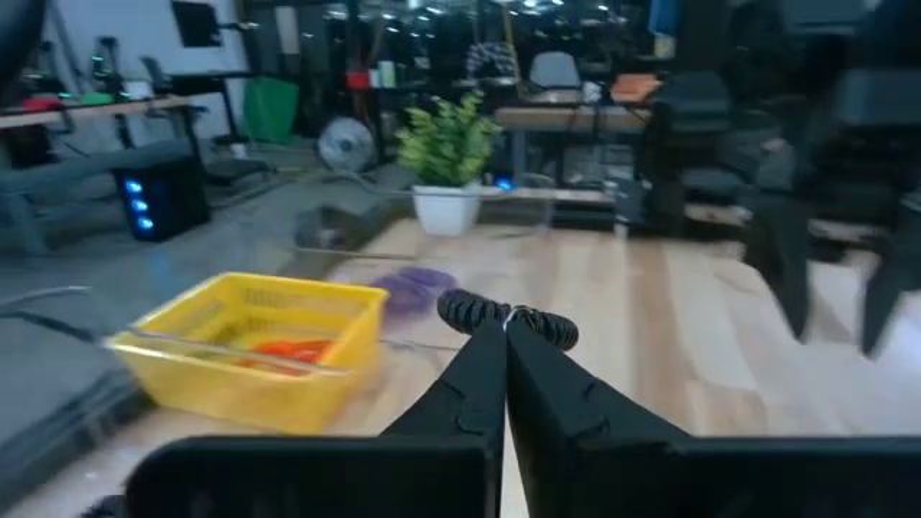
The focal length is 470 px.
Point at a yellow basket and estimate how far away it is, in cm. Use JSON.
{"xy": [245, 310], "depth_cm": 39.8}
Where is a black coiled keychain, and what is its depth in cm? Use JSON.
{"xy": [465, 308], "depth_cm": 13.0}
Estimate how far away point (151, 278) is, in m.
2.526
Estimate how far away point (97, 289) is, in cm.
241.6
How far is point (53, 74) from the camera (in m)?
3.236
